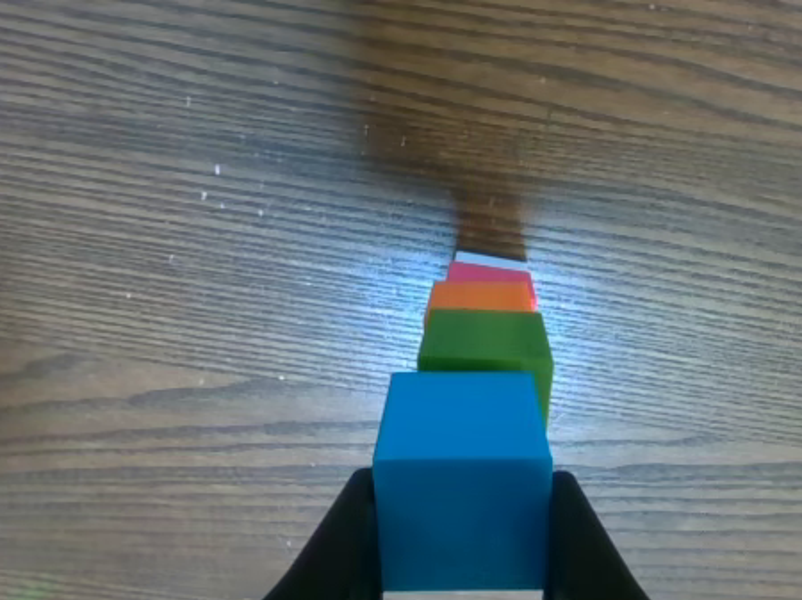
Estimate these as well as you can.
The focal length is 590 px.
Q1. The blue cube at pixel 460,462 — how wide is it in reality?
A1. 2.5 centimetres.

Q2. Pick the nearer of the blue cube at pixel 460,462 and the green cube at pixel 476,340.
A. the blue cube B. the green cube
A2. A.

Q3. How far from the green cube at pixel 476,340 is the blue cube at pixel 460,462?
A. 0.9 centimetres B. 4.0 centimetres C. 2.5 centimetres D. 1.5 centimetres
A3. B.

